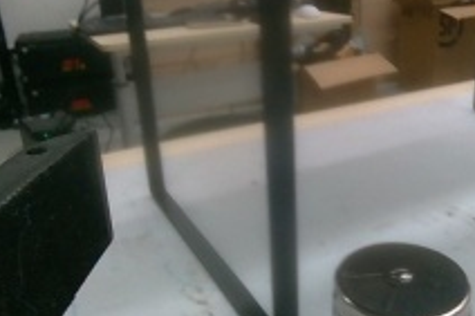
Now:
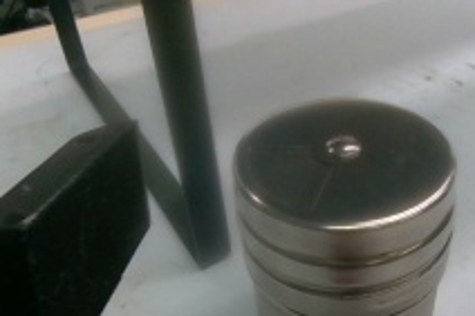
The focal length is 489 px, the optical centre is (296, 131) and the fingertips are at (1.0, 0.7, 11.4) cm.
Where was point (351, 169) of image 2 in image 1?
[407, 289]
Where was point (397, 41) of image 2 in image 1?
[423, 180]
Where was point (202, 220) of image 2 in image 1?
out of view
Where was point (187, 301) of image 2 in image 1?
out of view
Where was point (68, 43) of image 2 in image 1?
[152, 169]
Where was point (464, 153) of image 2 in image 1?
out of view
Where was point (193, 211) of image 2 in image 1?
out of view
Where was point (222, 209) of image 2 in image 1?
out of view
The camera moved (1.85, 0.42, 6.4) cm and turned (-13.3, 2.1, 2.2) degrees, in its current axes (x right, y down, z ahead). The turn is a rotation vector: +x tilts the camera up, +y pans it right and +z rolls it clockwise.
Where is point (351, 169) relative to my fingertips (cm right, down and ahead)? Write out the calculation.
Match in image 1: (407, 289)
Lens distortion: small
Corrected for the turn = (407, 289) rotated by (13.3, -2.1, -2.2) degrees = (387, 166)
Disparity in x = 387 - 351 = 36 px
Pixels from centre = 387 - 296 = 91 px
Depth = (focal length * move right - pixels from centre * move ahead) / disparity = (489 * 1.85 - 91 * 6.4) / 36 = (904.65 - 582.4) / 36 = 322.25 / 36 = 9.0 cm
Right of the camera = (x - centre x) * depth / focal length = (351 - 296) * 9.0 / 489 = 1.0 cm
Down from the camera = (y - centre y) * depth / focal length = (169 - 131) * 9.0 / 489 = 0.7 cm
Offset = (right, down, depth) - fingertips = (1.0, 0.7, 9.0) - (1.0, 0.7, 11.4) = (0.0, 0.0, -2.4) cm
Between the fingers? yes
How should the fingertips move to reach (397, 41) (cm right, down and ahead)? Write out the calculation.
Match in image 1: (423, 180)
Lens distortion: small, but the shift is too small to rely on once the turn is undone
Estimated depth ≈ 32.0 cm
Right of the camera = (x - centre x) * depth / focal length = (397 - 296) * 32.0 / 489 = 6.6 cm
Down from the camera = (y - centre y) * depth / focal length = (41 - 131) * 32.0 / 489 = -5.9 cm
Offset = (right, down, depth) - fingertips = (6.6, -5.9, 32.0) - (1.0, 0.7, 11.4) = (5.6, -6.6, 20.6) cm
Between the fingers? no
